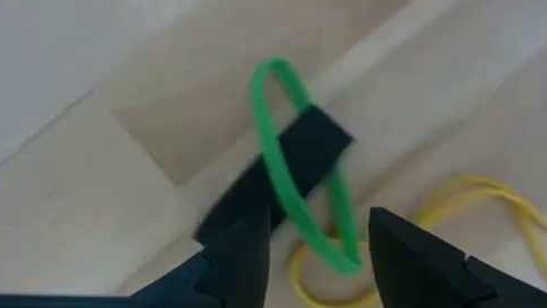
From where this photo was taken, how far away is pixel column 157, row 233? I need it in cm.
13.1cm
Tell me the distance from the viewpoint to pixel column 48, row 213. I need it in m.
0.130m
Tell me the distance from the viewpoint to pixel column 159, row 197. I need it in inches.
5.2in
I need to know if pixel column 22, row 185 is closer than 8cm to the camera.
no
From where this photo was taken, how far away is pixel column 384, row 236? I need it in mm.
91mm
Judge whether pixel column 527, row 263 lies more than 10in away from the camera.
no
